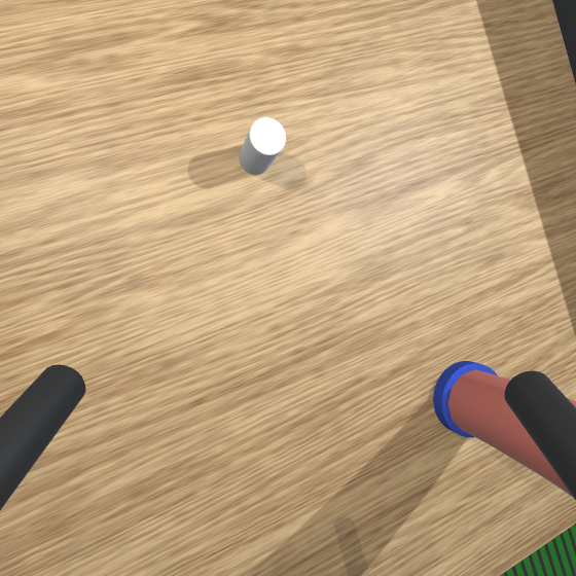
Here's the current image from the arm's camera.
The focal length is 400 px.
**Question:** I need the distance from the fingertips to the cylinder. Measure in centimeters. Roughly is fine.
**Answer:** 30 cm away.

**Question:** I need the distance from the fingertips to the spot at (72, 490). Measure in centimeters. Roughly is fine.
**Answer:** 39 cm away.

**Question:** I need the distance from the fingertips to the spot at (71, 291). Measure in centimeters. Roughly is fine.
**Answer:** 35 cm away.

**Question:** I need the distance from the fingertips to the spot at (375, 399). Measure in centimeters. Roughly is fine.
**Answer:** 39 cm away.

